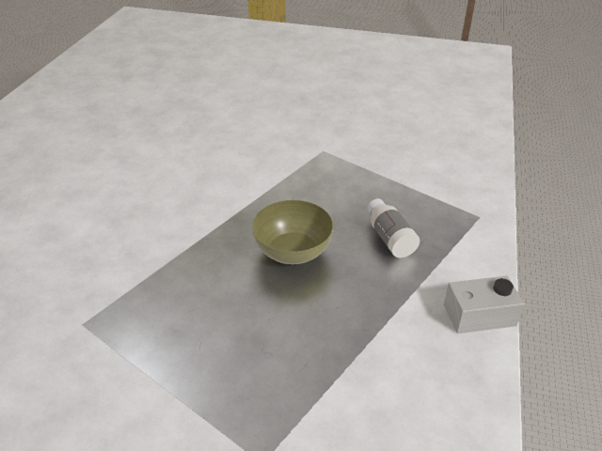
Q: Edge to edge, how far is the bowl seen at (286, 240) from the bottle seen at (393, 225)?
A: ~7.9 centimetres
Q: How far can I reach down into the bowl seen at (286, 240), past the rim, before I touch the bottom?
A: ~4.9 centimetres
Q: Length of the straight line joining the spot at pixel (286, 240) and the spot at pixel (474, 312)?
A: ~32.4 centimetres
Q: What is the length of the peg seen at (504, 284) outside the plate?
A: ~0.9 centimetres
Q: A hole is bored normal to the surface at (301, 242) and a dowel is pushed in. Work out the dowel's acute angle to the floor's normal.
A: ~0 degrees
